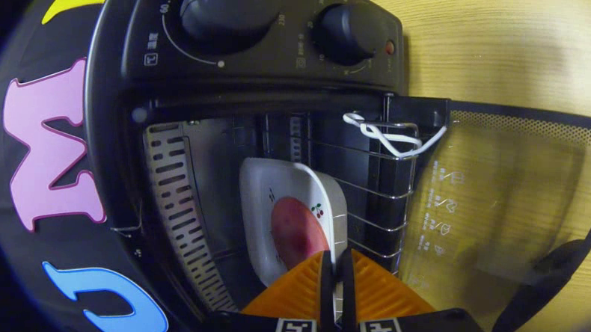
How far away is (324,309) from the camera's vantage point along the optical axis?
82 mm

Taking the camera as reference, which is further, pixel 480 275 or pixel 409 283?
pixel 409 283

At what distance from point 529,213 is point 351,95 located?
0.157 m

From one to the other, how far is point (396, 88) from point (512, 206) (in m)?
0.129

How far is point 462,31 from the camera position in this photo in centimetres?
11.8

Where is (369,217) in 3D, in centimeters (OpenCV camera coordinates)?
(5.5, 4.5, 17.5)

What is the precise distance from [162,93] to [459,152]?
17.9 centimetres

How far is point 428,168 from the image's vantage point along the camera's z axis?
0.543ft

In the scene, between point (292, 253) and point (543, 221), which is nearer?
point (543, 221)

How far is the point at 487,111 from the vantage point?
3.87 inches

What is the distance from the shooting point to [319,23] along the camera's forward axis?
101mm

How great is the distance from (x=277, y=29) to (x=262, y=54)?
16 mm

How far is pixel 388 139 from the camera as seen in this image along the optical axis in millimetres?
125

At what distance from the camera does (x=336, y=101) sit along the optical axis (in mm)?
129

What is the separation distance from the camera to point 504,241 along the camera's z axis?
0.125 meters

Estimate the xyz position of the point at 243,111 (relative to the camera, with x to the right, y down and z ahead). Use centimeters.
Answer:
(-2.3, -2.6, 10.1)

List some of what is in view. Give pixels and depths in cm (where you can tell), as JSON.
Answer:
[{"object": "white cord", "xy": [390, 141]}, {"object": "oven door", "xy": [521, 194], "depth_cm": 11.3}, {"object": "toaster oven", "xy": [259, 30], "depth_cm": 7.3}, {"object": "wire rack", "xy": [372, 194]}, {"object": "wooden bench", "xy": [528, 15]}, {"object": "small white dish", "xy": [274, 194], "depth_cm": 21.3}]

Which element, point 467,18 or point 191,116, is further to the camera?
point 467,18
